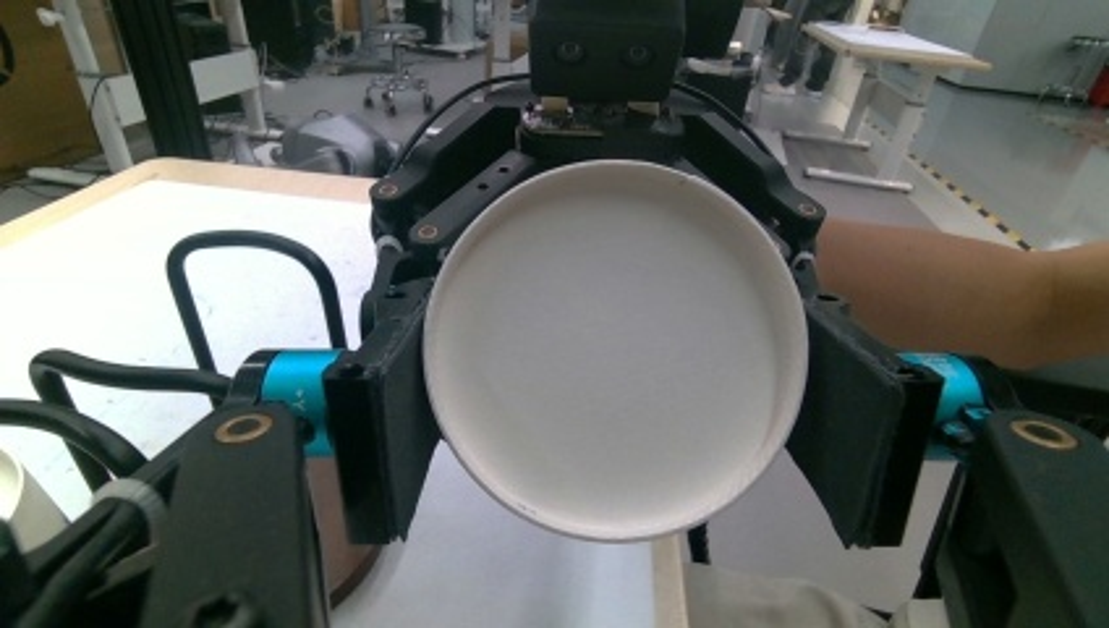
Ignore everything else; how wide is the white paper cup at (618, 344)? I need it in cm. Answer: about 5.3 centimetres
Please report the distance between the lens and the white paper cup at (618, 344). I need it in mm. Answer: about 82 millimetres
